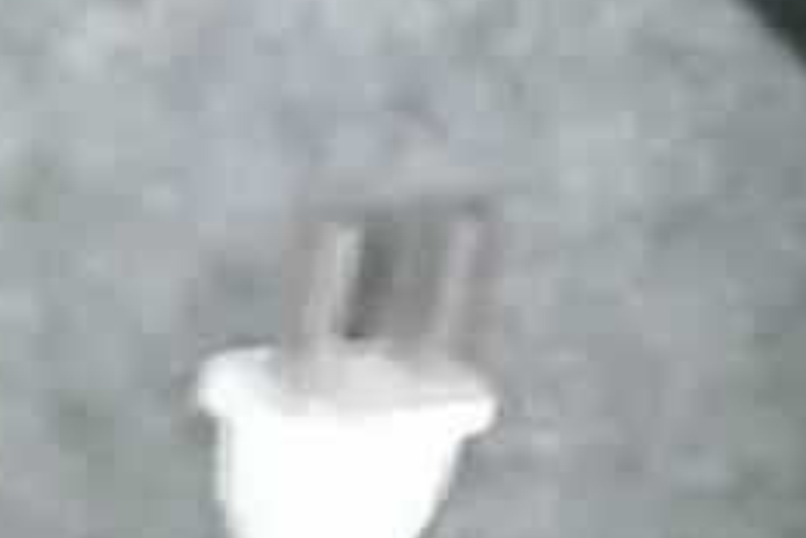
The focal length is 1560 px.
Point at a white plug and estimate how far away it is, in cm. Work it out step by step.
Pixel: (345, 428)
Edge pixels: (218, 487), (451, 474)
Apparent span = sqrt((451 - 218)^2 + (487 - 474)^2) = 233 px
Physical span ≈ 2.2 cm
Distance from the camera = focal length * physical span / apparent span = 1560 * 2.2 / 233 = 14.7 cm
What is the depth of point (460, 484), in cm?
15.4
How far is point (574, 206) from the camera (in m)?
0.143
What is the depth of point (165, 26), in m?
0.131
